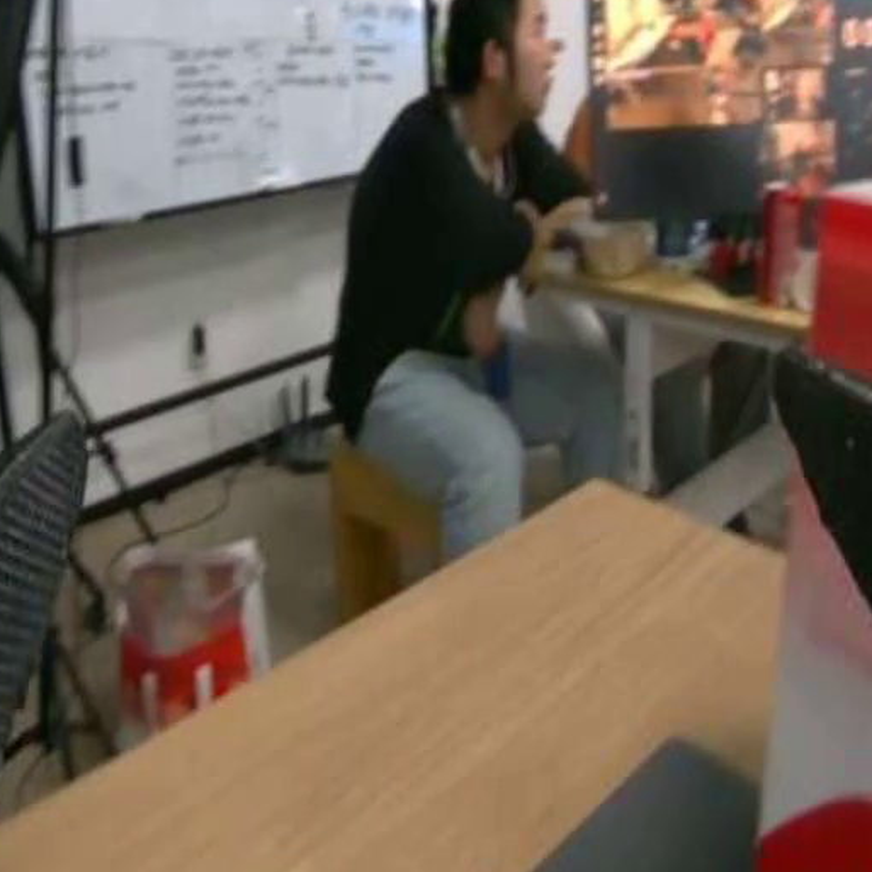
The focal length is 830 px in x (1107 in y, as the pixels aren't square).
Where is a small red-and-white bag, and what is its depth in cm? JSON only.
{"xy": [187, 641], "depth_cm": 164.4}
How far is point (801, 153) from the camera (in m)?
1.417
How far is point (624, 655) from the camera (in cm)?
62.5
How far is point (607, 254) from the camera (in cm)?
154.1
